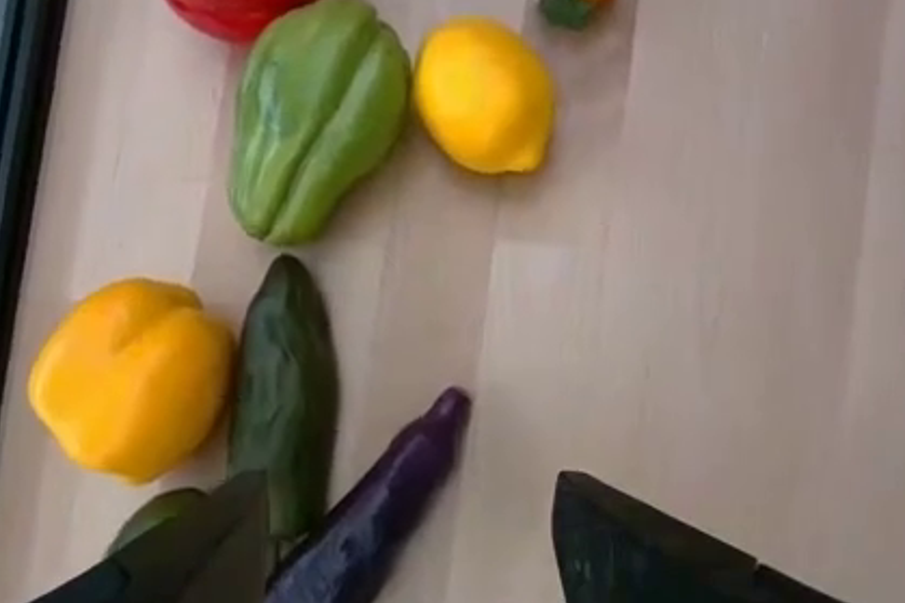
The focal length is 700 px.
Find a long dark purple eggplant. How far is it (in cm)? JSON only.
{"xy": [329, 582], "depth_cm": 27.9}
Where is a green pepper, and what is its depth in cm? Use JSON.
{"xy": [329, 70], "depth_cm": 27.4}
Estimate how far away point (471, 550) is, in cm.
30.0
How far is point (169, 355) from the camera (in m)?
0.277
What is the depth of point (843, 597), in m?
0.263
